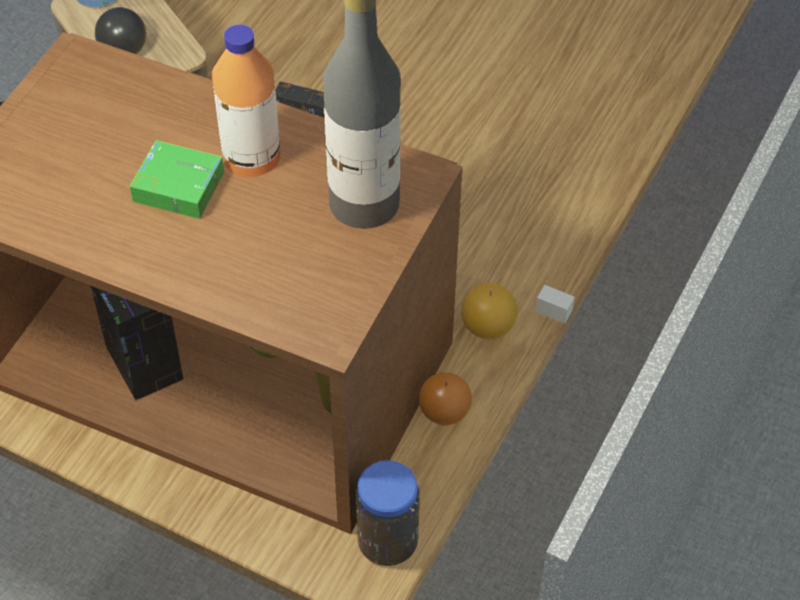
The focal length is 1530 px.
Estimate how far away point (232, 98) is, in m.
1.576
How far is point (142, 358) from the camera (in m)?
1.813
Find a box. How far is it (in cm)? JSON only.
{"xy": [177, 179], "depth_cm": 163.2}
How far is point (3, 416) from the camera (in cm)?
187.5
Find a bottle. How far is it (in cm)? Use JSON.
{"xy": [246, 106], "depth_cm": 158.3}
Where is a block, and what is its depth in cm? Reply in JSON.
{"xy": [554, 304], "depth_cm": 194.6}
